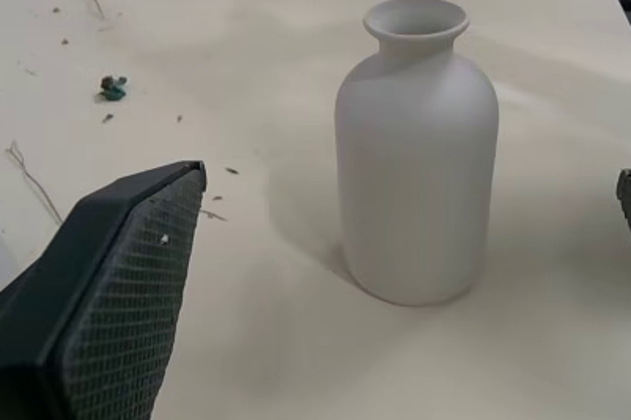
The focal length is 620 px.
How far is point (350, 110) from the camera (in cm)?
26.3
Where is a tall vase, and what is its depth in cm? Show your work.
Pixel: (417, 109)
Edges: (337, 152), (494, 152)
Span in the image = 494 - 337 = 157 px
Real span: about 7.0 cm
Depth = focal length * real span / span in the image = 620 * 7.0 / 157 = 27.6 cm
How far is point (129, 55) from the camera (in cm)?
55.7
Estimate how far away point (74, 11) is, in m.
0.667
